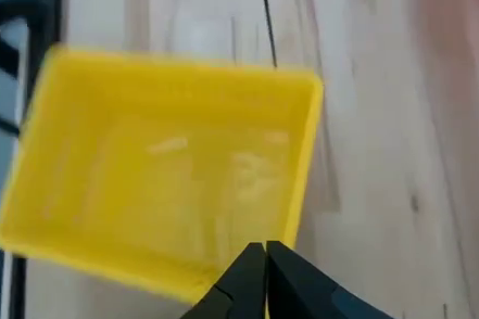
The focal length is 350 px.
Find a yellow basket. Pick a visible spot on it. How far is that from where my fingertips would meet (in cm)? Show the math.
Where the fingertips would meet: at (263, 258), depth ≈ 11.0 cm
Yellow basket: at (160, 167), depth ≈ 23.5 cm
Forward = object depth - fingertip depth = 23.5 - 11.0 = 12.5 cm
Right of the fingertips ≈ -5.7 cm
Down from the fingertips ≈ -3.9 cm
Straight-line distance = sqrt(forward^2 + right^2 + down^2) = sqrt(12.5^2 + (-5.7)^2 + (-3.9)^2) = 14.3 cm
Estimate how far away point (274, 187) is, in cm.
21.6
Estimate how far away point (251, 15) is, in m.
0.31
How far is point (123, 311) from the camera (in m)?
0.24
